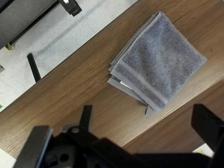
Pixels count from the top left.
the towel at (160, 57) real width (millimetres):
184
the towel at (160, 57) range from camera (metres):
0.428
